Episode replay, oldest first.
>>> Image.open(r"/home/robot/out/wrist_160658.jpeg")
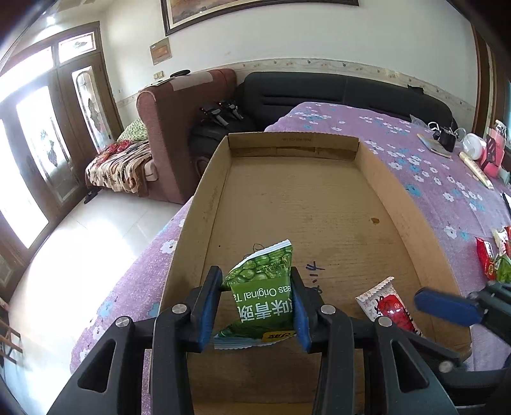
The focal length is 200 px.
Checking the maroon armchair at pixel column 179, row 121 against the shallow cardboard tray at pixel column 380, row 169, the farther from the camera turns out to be the maroon armchair.
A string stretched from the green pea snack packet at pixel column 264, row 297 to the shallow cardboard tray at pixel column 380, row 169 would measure 22 cm.
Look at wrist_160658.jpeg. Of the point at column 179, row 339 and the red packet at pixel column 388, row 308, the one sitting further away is the red packet at pixel column 388, row 308.
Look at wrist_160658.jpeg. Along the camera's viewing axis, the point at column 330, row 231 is 17 cm out.
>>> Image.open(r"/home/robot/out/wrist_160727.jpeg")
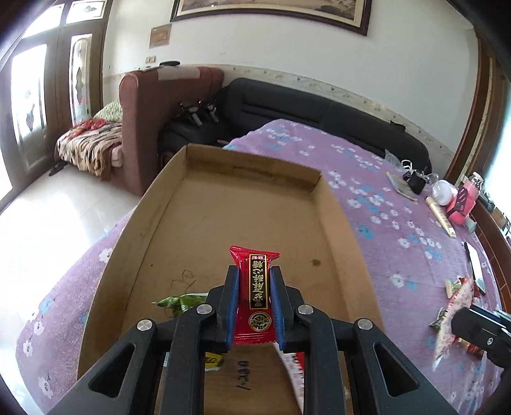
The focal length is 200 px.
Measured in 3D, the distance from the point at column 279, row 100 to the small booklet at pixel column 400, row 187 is 121 cm.
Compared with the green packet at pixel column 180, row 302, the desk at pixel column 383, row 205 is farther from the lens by 20 cm.
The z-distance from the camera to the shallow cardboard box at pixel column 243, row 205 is 24 cm.
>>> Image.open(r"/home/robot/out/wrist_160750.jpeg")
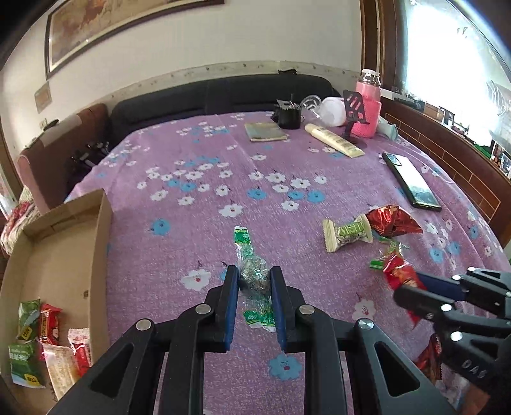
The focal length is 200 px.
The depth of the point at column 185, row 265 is 18 cm.
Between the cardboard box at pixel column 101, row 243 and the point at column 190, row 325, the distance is 18 cm.
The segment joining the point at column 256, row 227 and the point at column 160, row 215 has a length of 12 cm.
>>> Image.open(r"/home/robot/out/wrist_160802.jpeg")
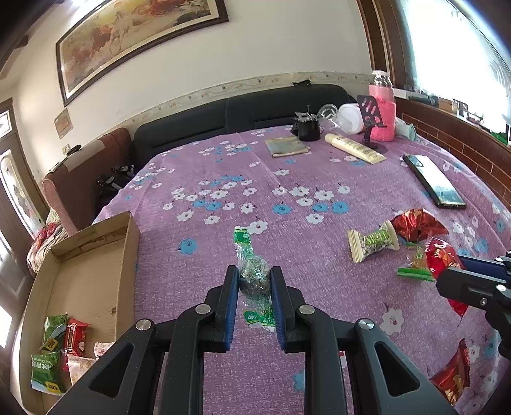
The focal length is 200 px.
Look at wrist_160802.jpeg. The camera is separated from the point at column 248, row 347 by 13 cm.
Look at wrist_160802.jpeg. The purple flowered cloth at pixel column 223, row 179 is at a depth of 35 cm.
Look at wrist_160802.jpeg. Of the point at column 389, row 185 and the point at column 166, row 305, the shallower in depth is the point at column 166, row 305.
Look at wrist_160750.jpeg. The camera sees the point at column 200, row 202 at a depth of 24 cm.
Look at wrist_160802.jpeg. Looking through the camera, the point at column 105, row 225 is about 24 cm away.
